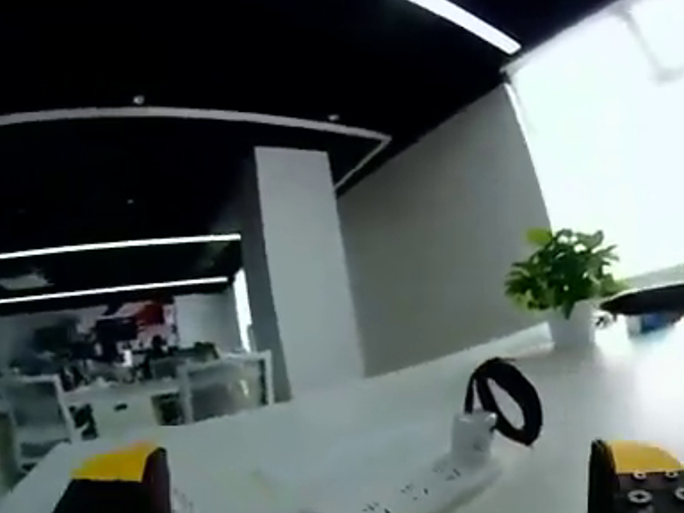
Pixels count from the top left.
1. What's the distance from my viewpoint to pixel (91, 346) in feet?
14.8ft.
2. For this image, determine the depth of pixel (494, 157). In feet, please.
9.1ft.
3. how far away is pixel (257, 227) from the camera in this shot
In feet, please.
12.3ft.
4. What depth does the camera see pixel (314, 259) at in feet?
12.6ft.
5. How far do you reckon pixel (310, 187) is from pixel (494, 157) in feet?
6.3ft.
